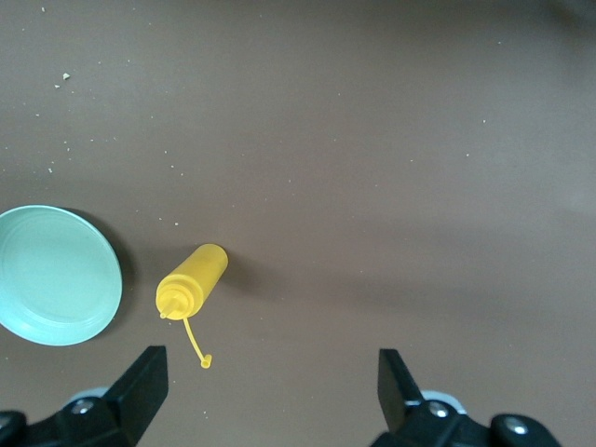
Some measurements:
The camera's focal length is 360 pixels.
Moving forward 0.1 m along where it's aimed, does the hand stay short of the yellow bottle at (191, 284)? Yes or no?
yes
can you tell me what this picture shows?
a yellow squeeze bottle and a light turquoise round dish sit on a plain grayish-brown surface with small white specks, with black gripper fingers at the bottom edge.
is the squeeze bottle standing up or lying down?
lying on its side
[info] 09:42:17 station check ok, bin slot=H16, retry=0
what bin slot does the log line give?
slot H16
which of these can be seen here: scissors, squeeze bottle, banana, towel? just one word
bottle
